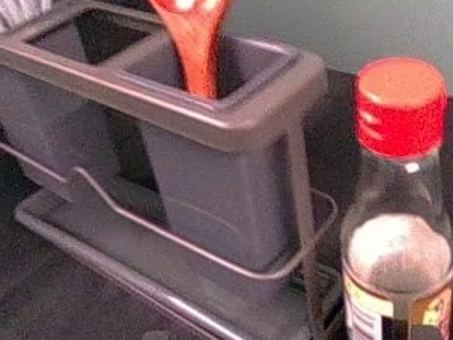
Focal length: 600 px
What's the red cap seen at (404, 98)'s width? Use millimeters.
around 28 millimeters

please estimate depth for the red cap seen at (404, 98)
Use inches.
around 7.5 inches

